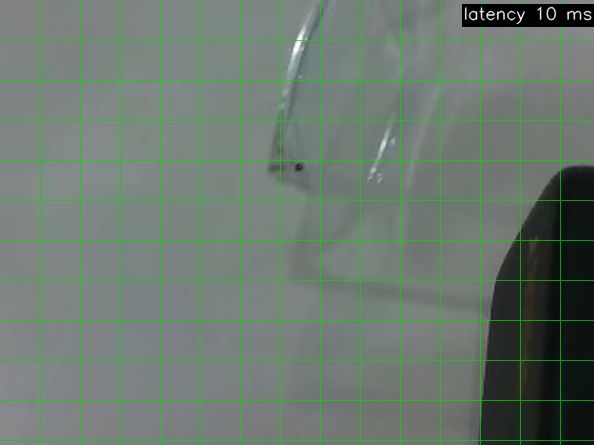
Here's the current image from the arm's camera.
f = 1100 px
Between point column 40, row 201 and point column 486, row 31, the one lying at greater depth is point column 40, row 201.
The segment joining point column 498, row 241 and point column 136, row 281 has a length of 0.109 meters.
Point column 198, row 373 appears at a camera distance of 0.305 meters.
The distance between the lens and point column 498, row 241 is 0.282 meters.
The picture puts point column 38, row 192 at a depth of 0.360 meters.
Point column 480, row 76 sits 0.304 meters from the camera.
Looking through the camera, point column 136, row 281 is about 0.327 meters away.
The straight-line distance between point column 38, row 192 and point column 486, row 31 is 0.153 meters.
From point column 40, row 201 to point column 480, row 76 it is 0.148 meters.
